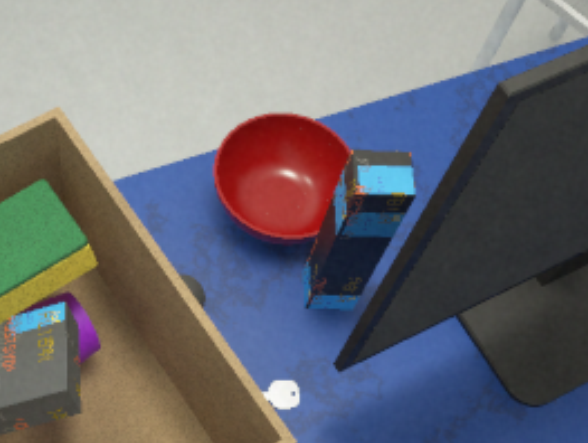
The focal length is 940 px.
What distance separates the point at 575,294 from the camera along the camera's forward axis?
86.6cm

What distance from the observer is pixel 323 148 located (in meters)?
0.87

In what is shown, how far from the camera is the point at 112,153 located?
1924mm

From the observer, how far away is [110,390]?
2.483ft

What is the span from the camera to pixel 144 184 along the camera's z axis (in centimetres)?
86.1

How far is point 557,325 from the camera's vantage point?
848mm

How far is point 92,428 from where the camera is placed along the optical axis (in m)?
0.74

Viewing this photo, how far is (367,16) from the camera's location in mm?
2205
